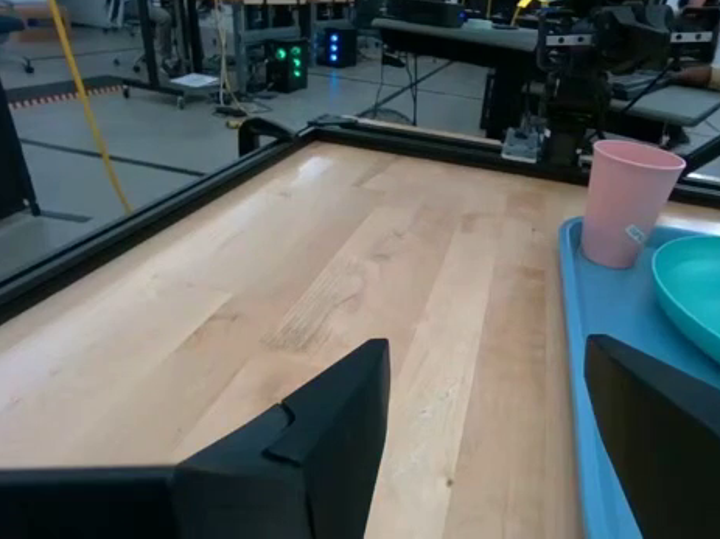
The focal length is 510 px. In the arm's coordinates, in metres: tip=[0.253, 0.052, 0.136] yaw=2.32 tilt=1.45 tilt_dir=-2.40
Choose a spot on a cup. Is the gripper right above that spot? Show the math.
Cup: at (630, 202)
Where the gripper would land: below the picture
Error right in the picture ~ 0.176 m
Error up in the picture ~ 0.354 m
Picture right, in the arm's axes = (cos(yaw), sin(yaw)) = (cos(2.32), sin(2.32)) = (-0.681, 0.732)
Picture up, in the arm's axes = (-sin(yaw), cos(yaw)) = (-0.732, -0.681)
Move = error right * picture right + error up * picture up = 0.176 * (-0.681, 0.732) + 0.354 * (-0.732, -0.681) = (-0.379, -0.112) m
Target = tip + move = (0.253, 0.052) + (-0.379, -0.112) = (-0.126, -0.060) m
Distance to move = sqrt((-0.379)**2 + (-0.112)**2) = 0.395 m
Lined up (within 0.02 m)? 0.395 >= 0.02, so no
